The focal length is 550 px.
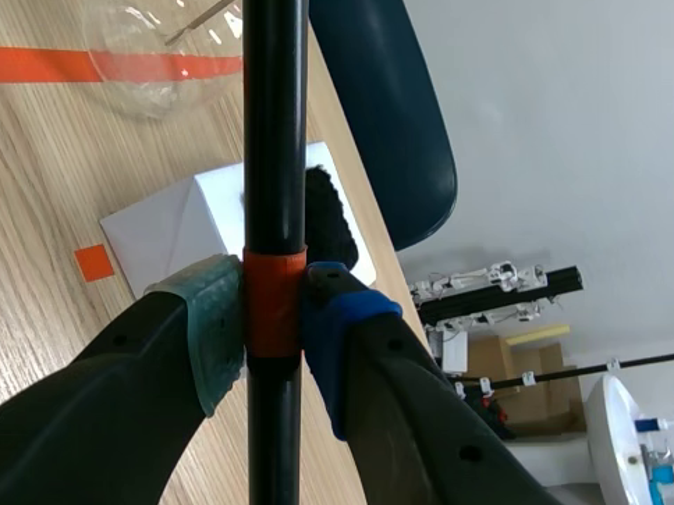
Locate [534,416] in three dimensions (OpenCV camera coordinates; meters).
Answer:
(0.874, 0.730, 2.410)

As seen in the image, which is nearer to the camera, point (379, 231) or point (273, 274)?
point (273, 274)

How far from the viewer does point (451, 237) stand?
195.7cm

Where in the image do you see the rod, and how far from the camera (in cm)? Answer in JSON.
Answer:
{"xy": [276, 143], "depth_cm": 10.8}

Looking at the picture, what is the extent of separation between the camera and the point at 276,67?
10.4 centimetres

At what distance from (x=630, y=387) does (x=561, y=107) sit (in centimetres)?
151.3

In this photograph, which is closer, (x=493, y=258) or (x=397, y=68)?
(x=397, y=68)

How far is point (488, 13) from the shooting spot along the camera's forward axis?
1.336 m

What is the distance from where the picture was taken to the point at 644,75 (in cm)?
136.6

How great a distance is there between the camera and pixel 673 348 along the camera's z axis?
2180mm

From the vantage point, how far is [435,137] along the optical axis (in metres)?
0.682

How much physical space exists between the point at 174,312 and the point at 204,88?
367 millimetres

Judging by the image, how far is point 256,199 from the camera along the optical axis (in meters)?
0.112

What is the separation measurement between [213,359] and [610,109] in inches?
62.31

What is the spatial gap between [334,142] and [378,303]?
0.509 m

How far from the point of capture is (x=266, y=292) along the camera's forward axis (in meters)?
0.116

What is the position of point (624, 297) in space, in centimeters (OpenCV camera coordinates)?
(106.4, 16.6, 202.4)
